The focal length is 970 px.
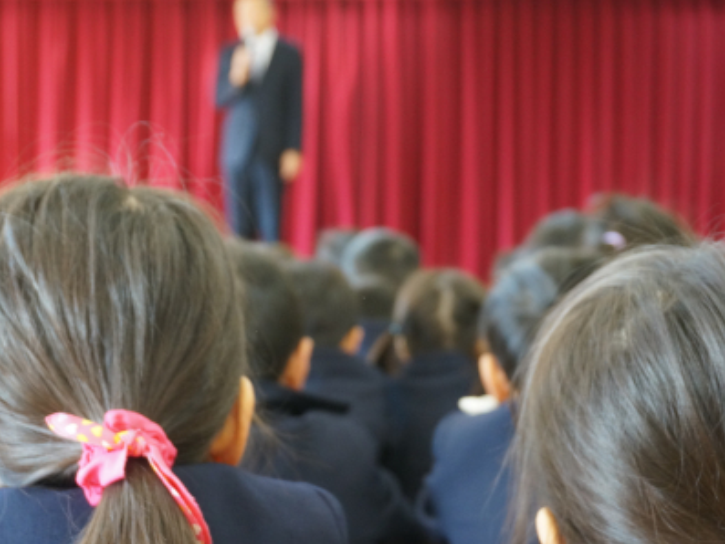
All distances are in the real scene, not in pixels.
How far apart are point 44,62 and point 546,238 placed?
398cm

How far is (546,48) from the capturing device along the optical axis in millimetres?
5298

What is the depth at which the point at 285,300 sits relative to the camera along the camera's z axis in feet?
4.65

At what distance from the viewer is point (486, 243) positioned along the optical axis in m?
5.44

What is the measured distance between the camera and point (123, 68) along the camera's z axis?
5411mm

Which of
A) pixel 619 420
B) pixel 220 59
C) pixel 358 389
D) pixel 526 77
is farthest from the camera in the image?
pixel 526 77

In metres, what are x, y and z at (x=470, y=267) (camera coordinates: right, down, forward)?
(0.60, -0.03, 5.41)

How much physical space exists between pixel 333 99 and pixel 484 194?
1.00 m

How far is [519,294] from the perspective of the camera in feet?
4.81

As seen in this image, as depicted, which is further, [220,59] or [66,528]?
[220,59]

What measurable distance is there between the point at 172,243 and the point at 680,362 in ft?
1.31

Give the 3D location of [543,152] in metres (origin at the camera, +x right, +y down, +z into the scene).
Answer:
(1.00, -0.66, 5.36)

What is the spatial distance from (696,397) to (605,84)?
4.87 m

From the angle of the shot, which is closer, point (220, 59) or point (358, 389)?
point (358, 389)

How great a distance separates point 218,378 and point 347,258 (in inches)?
79.6

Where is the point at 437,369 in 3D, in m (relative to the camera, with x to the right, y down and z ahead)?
(0.14, 0.18, 1.79)

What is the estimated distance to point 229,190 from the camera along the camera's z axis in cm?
460

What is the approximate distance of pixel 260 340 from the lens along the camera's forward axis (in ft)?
4.54

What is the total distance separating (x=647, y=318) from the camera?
719 mm

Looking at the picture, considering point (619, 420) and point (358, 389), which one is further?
point (358, 389)

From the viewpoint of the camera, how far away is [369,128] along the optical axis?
17.6 ft

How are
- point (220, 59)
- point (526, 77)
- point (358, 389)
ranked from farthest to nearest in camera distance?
1. point (526, 77)
2. point (220, 59)
3. point (358, 389)

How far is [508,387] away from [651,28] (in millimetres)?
4321
